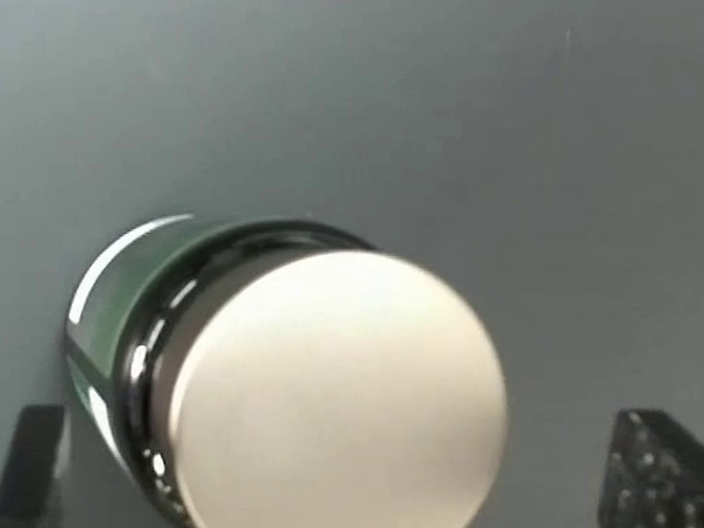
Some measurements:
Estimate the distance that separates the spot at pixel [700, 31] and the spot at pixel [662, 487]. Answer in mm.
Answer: Around 200 mm.
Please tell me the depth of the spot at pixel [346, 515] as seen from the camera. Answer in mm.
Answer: I'd estimate 159 mm.
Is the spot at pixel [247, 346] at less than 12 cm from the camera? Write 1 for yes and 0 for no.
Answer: 0
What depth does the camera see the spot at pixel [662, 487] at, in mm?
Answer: I'd estimate 152 mm.
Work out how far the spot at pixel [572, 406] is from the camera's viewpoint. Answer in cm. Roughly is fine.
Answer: 31 cm.
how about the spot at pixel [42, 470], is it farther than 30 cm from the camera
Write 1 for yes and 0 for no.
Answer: 0
